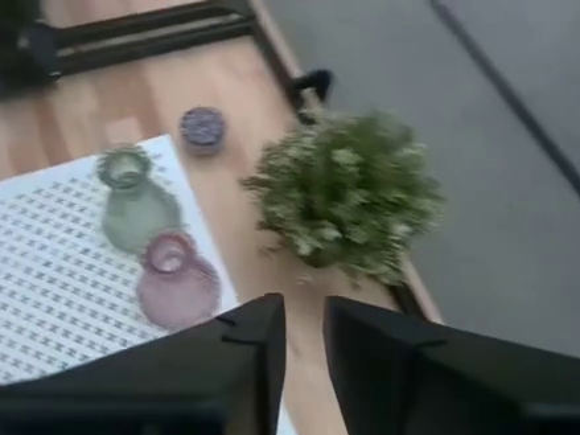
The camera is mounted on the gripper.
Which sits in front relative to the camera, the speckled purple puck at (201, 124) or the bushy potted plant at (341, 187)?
the bushy potted plant
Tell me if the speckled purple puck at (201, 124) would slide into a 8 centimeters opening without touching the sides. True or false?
true
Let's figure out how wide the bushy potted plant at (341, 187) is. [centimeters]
18.3 centimeters
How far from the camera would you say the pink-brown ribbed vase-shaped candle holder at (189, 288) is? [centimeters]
33.6 centimeters
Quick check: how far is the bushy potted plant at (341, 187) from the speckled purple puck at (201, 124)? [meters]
0.274 meters
